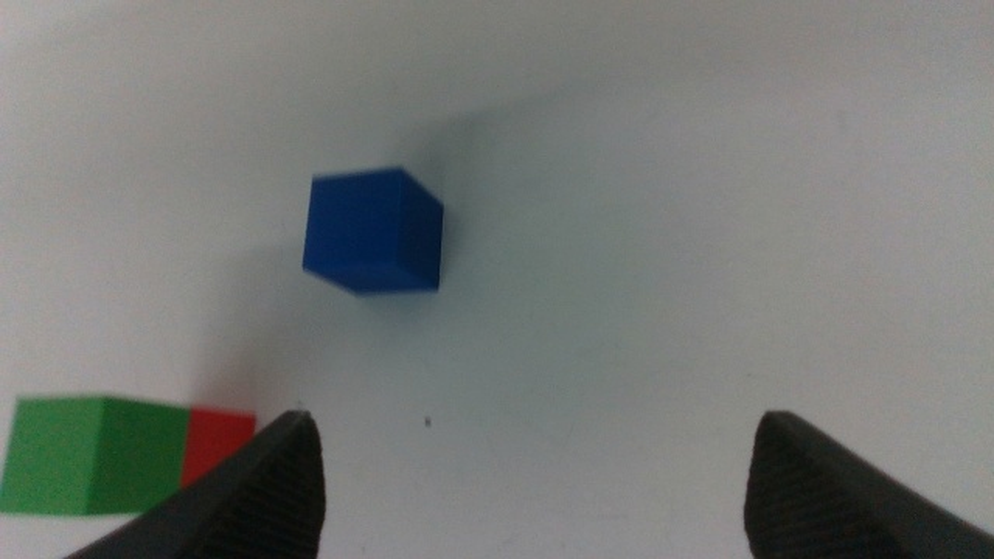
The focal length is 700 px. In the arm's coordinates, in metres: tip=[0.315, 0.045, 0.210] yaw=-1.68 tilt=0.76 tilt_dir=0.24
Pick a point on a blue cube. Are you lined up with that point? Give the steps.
Blue cube: at (375, 215)
Where the gripper would land if lowered straight down: (659, 515)
Offset right in the image ≈ -0.117 m
Offset up in the image ≈ 0.136 m
Image right, in the arm's axes = (cos(yaw), sin(yaw)) = (cos(-1.68), sin(-1.68)) = (-0.109, -0.994)
Image up, in the arm's axes = (-sin(yaw), cos(yaw)) = (0.994, -0.109)
Move = offset right × image right + offset up × image up = -0.117 × (-0.109, -0.994) + 0.136 × (0.994, -0.109) = (0.148, 0.101) m
Goal = tip + move = (0.315, 0.045) + (0.148, 0.101) = (0.463, 0.146) m
Distance to move = √(0.148² + 0.101²) = 0.179 m
Lined up (within 0.02 m)? 0.179 ≥ 0.02, so no
